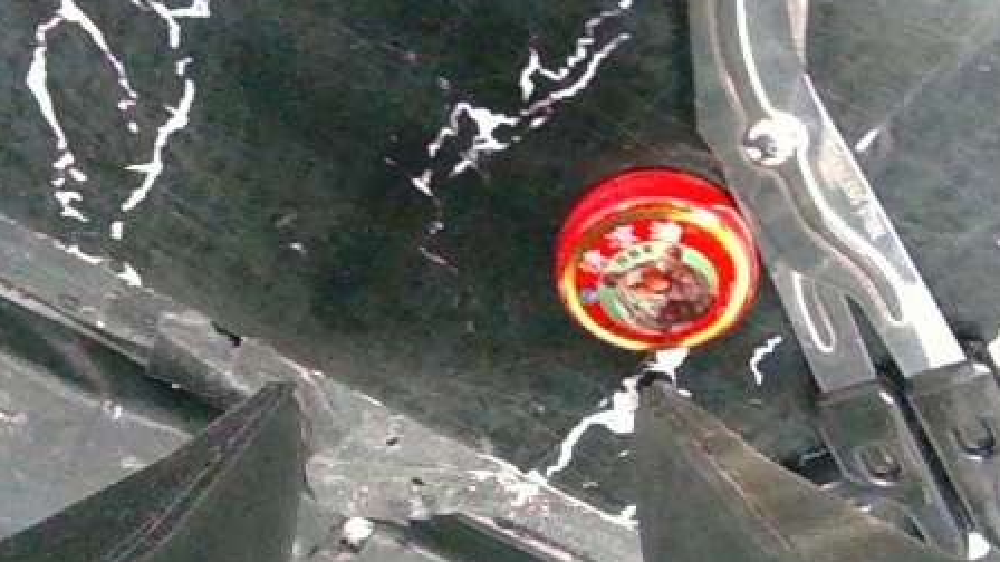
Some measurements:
Should a hand pushing the scissors toward the gripper rest on its right side, camera's view?
yes
If the goal is to get the scissors nearer the photo's vertical midline, should I tap its right or left side?
right
